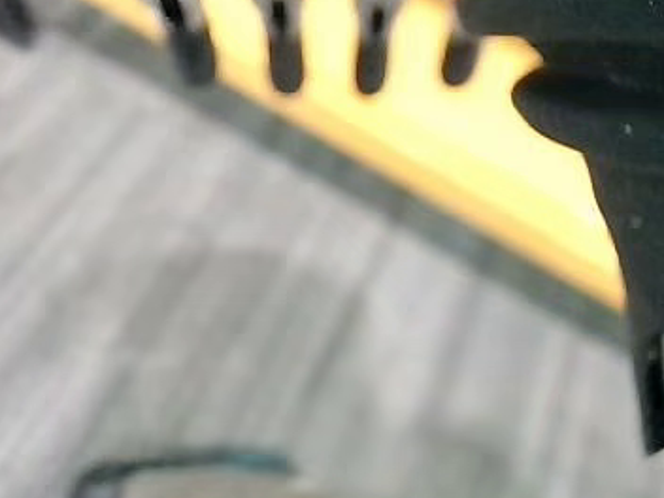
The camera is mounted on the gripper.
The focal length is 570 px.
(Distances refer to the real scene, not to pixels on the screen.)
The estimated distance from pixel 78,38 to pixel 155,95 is 108 mm.
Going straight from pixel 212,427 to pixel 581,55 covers 499 mm.
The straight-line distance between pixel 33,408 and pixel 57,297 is 95 mm.
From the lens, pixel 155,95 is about 599 mm away.
